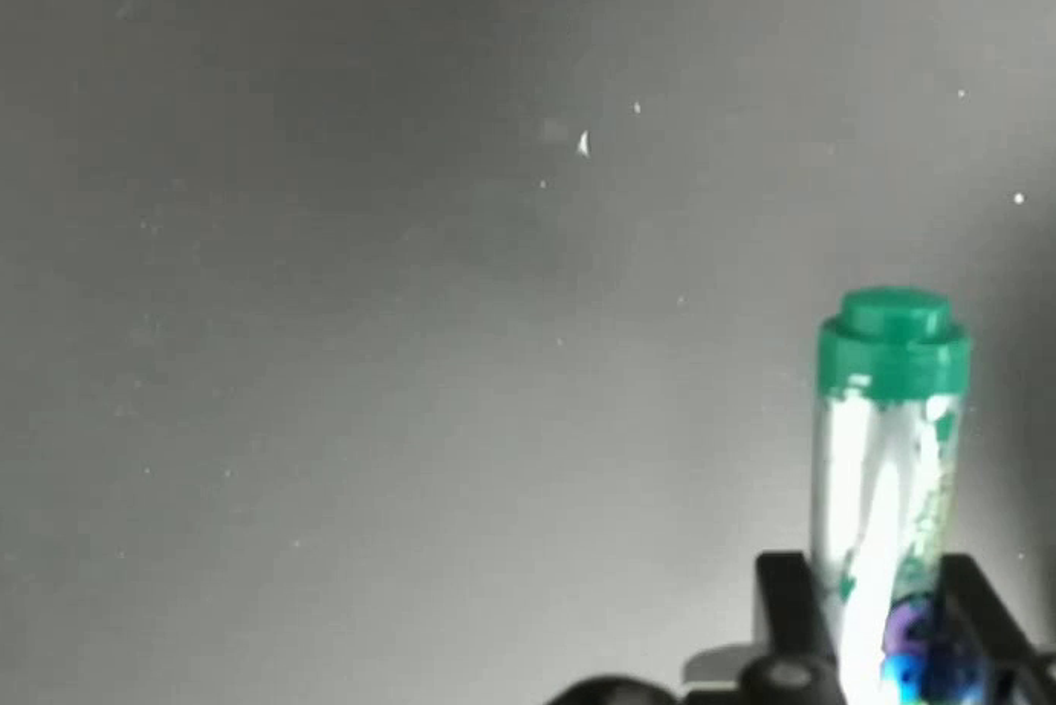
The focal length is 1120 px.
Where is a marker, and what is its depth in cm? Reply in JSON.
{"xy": [891, 364], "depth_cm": 14.0}
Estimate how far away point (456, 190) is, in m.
0.238
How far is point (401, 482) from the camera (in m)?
0.262
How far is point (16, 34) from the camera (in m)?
0.223
